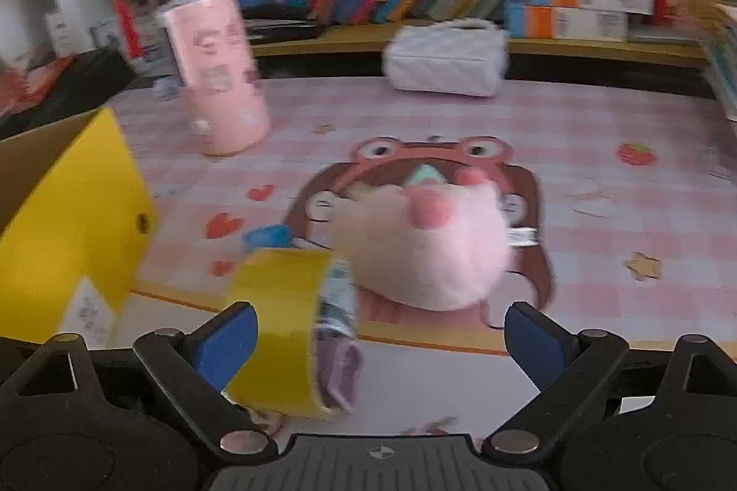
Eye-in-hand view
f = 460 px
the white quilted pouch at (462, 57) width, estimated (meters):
0.13
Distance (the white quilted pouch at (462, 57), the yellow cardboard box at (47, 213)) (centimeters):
39
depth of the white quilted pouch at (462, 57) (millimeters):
446
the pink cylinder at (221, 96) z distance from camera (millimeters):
422
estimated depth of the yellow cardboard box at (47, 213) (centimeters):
23
